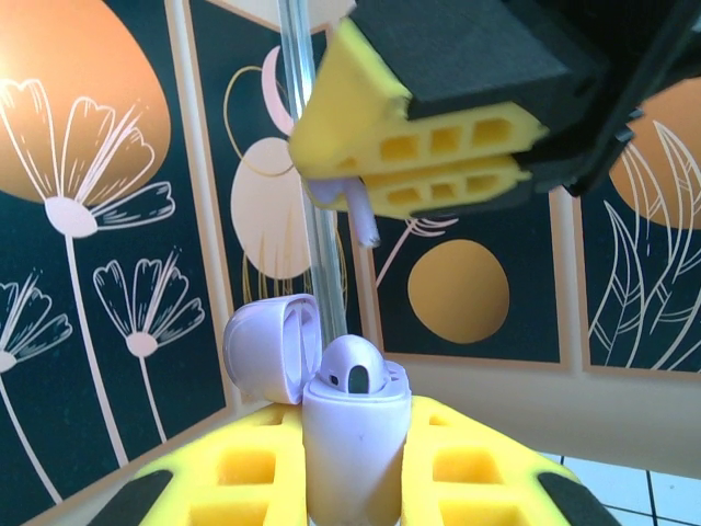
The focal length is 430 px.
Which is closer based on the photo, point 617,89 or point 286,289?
point 617,89

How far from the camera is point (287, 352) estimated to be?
0.271 feet

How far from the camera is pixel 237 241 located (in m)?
0.684

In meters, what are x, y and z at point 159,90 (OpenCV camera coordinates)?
(-0.253, -0.234, 0.576)

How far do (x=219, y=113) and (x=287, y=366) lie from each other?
0.662m

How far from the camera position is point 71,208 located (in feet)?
1.562

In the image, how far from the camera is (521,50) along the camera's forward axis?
96 millimetres

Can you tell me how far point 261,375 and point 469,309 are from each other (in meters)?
0.691

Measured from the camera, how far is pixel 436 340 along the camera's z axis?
77.3 centimetres

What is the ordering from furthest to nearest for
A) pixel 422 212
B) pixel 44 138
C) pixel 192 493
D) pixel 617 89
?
pixel 44 138, pixel 422 212, pixel 617 89, pixel 192 493

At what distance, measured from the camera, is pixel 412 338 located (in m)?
0.797

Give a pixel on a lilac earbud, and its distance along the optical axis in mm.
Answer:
[362, 215], 121 mm

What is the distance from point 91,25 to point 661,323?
82.3 cm

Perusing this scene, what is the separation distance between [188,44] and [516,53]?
648 millimetres

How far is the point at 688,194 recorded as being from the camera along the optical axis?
1.825 feet

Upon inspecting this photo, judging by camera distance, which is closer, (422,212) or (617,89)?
(617,89)

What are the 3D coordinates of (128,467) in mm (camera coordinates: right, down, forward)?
(-265, 244, 518)

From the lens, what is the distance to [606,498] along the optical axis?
1.710 ft
